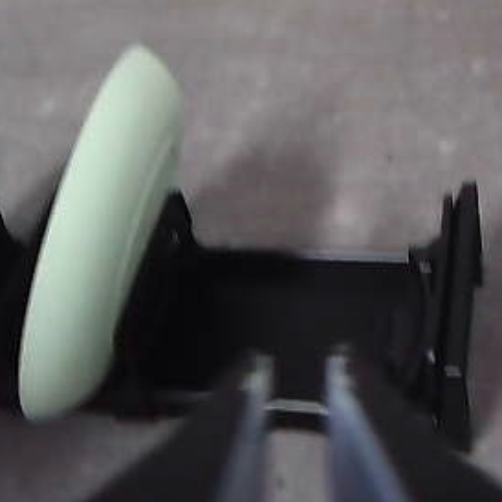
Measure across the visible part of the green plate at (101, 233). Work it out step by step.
True size ≈ 18.0 cm
Edge pixels: (34, 418), (160, 59)
Size in pixels = √((160 - 34)² + (418 - 59)²) = 380 px
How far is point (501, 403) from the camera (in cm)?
43.3
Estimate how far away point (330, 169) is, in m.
0.574
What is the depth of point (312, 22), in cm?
69.2
